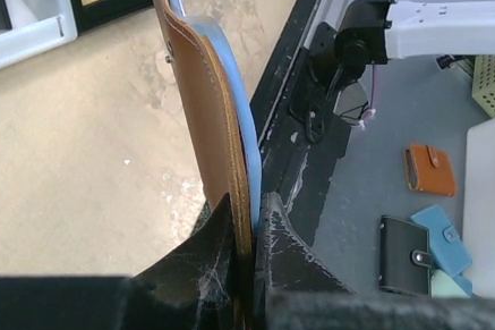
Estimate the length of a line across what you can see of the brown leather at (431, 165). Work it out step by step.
Physical size ≈ 7.8 cm
Endpoints: (431, 146), (431, 192)
Size in pixels = 192 − 146 = 46 px
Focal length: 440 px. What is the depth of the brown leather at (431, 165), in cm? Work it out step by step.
Distance = focal length × physical size ÷ size in pixels = 440 × 7.8 ÷ 46 = 74.6 cm
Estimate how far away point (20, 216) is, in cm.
38.8
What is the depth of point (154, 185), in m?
0.470
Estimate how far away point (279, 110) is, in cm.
60.9
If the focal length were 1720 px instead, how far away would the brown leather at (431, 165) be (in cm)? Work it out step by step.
Distance = focal length × physical size ÷ size in pixels = 1720 × 7.8 ÷ 46 = 291.7 cm
